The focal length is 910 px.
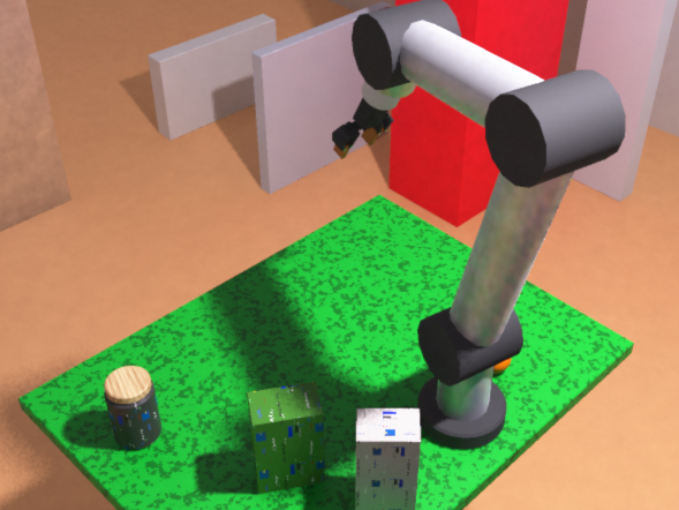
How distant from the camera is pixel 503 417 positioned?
4.698 ft

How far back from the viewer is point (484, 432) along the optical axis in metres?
1.408

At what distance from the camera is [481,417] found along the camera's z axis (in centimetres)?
143.0

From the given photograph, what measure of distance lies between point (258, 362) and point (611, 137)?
788mm

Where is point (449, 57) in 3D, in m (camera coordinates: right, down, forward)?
(0.140, -0.253, 1.158)

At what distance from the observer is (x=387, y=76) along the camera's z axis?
1270 millimetres

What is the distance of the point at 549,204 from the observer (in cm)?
107.8

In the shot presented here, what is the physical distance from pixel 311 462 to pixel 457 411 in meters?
0.242

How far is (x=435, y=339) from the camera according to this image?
4.395 feet

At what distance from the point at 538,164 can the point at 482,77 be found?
165 mm

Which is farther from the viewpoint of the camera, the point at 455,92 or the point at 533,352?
the point at 533,352

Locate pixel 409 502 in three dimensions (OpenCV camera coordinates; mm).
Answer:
(102, 360, 1320)

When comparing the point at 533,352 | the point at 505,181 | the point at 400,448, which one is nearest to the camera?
the point at 505,181

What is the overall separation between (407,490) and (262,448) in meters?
0.217

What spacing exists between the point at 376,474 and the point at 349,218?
2.395 ft

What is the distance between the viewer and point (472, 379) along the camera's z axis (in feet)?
4.474

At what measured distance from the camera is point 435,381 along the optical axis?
149.1 centimetres

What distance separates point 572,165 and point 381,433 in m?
0.467

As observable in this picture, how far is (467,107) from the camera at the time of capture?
3.686 ft

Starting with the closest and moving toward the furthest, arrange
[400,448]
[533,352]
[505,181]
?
[505,181], [400,448], [533,352]

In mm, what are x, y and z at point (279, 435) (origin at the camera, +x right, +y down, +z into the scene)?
(-84, 254, 1293)
